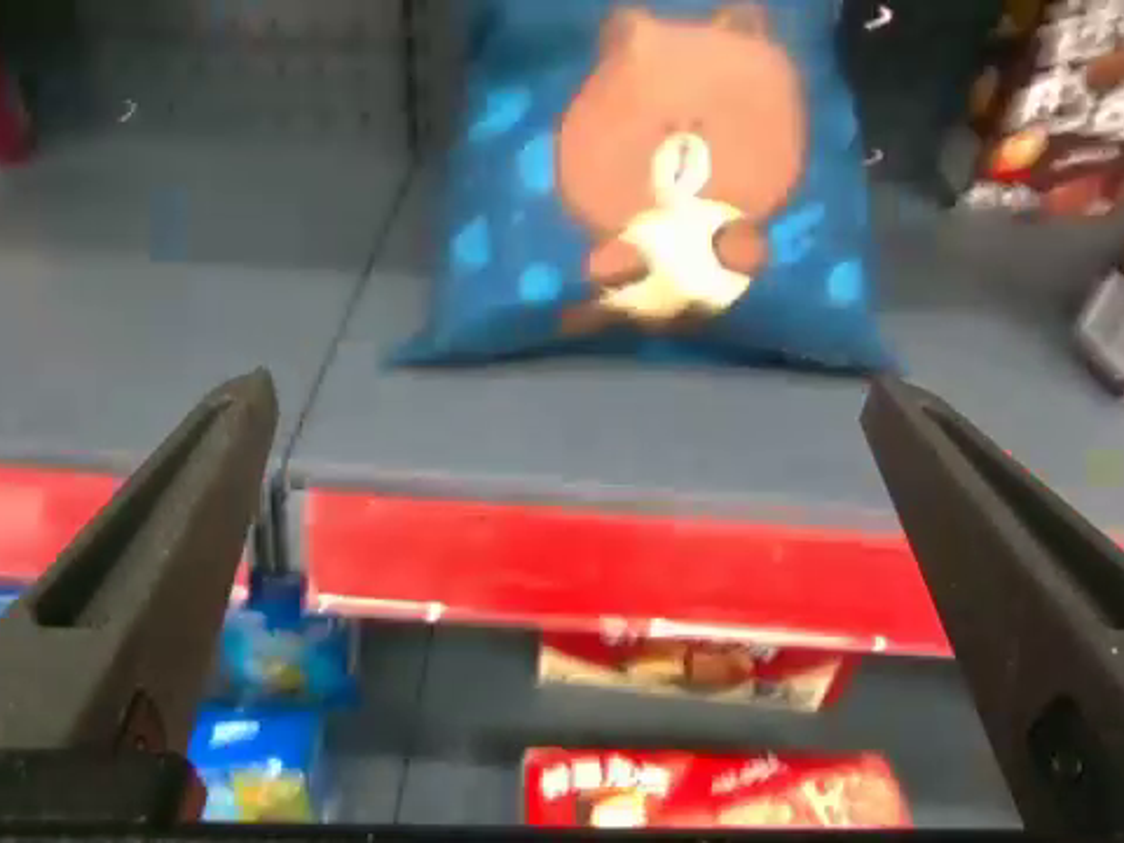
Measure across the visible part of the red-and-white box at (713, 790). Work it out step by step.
Actual size ≈ 23.5 cm
Edges: (522, 786), (902, 795)
Size in the image = sqrt((902 - 522)^2 + (795 - 786)^2) = 380 px
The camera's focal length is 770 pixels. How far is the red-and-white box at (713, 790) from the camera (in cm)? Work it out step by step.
Depth = focal length * actual size / size in the image = 770 * 23.5 / 380 = 47.6 cm
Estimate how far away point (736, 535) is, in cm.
24.7
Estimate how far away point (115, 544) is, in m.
0.09
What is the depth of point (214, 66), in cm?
43.0
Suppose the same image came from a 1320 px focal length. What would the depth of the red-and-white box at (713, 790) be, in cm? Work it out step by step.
Depth = focal length * actual size / size in the image = 1320 * 23.5 / 380 = 81.6 cm
